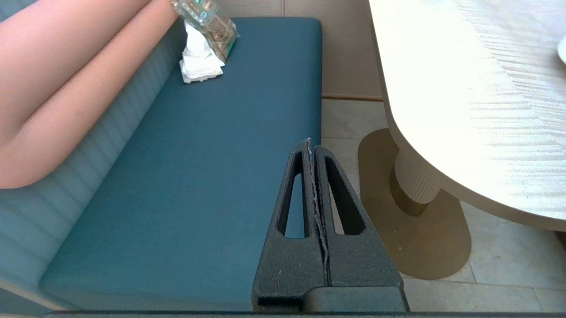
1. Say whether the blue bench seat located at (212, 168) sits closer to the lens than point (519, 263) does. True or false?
true
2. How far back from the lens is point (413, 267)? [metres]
about 0.989 m
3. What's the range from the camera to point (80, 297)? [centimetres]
about 55.7 cm
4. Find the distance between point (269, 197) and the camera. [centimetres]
about 63.5 cm
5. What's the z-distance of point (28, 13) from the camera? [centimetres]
about 49.1 cm
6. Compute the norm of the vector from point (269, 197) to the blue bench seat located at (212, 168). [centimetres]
about 16.4 cm
